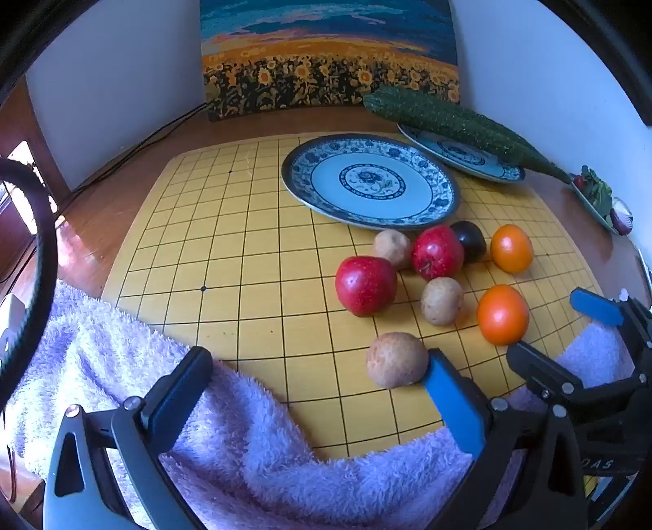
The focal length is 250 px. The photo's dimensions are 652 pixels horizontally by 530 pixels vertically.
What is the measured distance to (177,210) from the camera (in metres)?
0.185

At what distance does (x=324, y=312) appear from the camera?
0.129 m

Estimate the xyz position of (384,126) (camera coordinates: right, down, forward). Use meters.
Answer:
(0.096, -0.214, 0.295)

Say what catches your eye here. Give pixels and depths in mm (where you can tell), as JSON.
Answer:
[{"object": "empty blue-patterned plate", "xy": [369, 182], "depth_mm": 192}, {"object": "dark plum", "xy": [471, 241], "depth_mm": 130}, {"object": "yellow grid board", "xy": [245, 261], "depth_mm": 150}, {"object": "sunflower painting", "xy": [330, 57]}]

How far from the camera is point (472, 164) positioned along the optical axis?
227 millimetres

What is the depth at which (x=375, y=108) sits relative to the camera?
0.769 ft

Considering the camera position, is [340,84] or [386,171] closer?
[386,171]

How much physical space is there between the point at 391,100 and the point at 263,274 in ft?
0.803

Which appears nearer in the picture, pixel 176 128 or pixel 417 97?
pixel 417 97

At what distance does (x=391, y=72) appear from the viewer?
0.319 meters

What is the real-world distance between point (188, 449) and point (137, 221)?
0.638 ft

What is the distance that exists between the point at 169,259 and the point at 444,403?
180 millimetres

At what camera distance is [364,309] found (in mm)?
111

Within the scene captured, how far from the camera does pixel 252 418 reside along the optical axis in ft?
0.292

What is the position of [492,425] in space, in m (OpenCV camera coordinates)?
(0.054, 0.045, 0.051)

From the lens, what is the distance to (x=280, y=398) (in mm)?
103

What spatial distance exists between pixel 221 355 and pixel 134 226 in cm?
15.6

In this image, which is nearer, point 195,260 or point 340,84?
point 195,260
